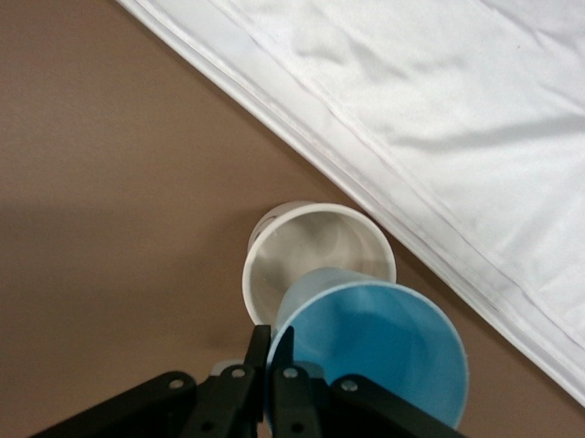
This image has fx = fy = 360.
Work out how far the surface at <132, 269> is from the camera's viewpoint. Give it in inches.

10.4 inches

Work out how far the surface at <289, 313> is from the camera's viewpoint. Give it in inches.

5.7 inches

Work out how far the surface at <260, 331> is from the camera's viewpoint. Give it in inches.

6.1 inches

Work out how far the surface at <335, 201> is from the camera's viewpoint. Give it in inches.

11.0 inches

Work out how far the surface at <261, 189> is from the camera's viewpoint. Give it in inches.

10.5 inches

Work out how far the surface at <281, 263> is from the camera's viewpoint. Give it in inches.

10.9 inches

